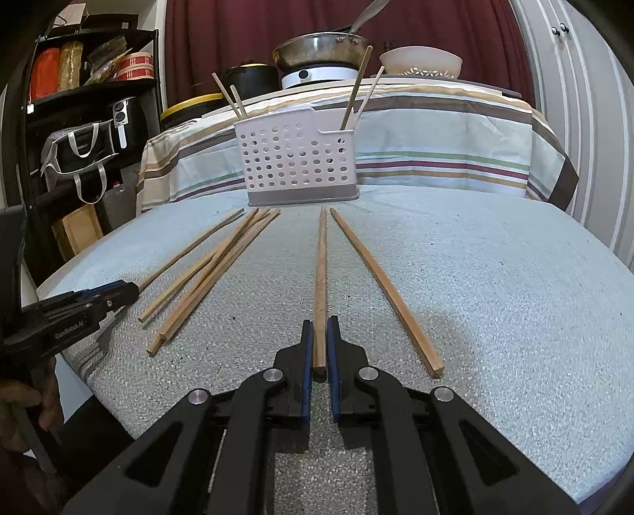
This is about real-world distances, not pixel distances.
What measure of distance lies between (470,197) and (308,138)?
0.266 metres

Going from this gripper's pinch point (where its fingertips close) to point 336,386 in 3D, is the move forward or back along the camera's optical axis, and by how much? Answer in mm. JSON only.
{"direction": "back", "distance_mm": 56}

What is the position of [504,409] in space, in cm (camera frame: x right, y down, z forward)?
(8.2, 6.3, 6.9)

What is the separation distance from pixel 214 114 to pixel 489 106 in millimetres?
761

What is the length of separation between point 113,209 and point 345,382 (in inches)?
41.80

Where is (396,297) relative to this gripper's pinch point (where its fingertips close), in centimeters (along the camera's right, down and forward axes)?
(4.6, -1.8, 1.1)

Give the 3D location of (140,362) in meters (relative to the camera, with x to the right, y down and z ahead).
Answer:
(-0.116, 0.062, 0.116)

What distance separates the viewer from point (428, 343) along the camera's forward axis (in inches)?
4.19

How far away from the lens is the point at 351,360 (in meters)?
0.087

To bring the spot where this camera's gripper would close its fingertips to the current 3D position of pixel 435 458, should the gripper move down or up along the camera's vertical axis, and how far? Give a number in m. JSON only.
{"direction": "down", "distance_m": 0.018}

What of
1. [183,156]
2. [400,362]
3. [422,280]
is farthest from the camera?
[183,156]

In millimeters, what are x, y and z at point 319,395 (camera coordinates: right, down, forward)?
(0, 57, 98)

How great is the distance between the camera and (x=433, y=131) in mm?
408

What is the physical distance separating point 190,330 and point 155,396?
5.3 cm

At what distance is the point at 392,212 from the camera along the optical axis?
10.98 inches

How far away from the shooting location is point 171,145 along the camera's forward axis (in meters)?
0.627

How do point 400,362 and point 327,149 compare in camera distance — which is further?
point 327,149

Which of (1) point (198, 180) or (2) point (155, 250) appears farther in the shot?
(1) point (198, 180)

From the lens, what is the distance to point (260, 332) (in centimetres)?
13.6

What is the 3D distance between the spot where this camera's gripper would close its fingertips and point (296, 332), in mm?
14

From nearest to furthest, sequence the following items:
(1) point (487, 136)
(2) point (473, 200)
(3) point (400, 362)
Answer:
(3) point (400, 362)
(2) point (473, 200)
(1) point (487, 136)

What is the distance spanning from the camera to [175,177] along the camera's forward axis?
0.649 m

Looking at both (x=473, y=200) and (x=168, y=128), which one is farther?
(x=168, y=128)

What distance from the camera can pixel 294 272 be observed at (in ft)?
0.619

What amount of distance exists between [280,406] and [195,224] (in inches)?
13.41

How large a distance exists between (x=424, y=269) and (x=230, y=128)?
0.604m

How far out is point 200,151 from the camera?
1.936ft
